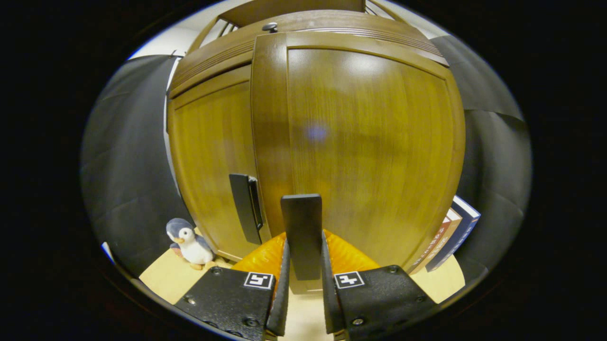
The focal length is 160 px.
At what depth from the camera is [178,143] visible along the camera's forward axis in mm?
223

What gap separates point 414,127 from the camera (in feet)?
0.425

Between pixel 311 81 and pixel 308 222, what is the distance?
0.147 meters

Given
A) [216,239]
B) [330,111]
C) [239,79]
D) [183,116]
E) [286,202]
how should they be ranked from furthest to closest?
[216,239], [183,116], [239,79], [330,111], [286,202]

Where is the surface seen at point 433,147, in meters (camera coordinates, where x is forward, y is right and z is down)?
(0.134, 0.156, -0.036)

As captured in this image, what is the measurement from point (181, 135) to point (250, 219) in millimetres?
226

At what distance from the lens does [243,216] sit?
0.689 feet

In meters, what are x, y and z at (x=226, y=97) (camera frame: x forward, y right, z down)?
(0.179, -0.115, -0.128)

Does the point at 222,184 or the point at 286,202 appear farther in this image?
the point at 222,184

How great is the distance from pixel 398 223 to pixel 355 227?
0.206 ft

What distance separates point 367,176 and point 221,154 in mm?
210

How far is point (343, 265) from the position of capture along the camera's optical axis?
77mm

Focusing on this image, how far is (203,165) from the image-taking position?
23.0 centimetres

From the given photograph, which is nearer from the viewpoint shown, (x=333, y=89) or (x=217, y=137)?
(x=333, y=89)

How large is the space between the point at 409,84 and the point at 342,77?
0.267 feet

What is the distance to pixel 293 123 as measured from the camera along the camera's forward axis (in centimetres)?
14.2

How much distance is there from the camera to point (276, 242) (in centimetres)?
11.2

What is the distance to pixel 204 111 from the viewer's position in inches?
7.57

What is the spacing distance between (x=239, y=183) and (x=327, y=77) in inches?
6.93

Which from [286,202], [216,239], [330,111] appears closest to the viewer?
[286,202]

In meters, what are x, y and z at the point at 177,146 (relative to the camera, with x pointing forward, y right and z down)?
(0.225, -0.259, -0.064)

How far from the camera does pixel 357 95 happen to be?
127mm
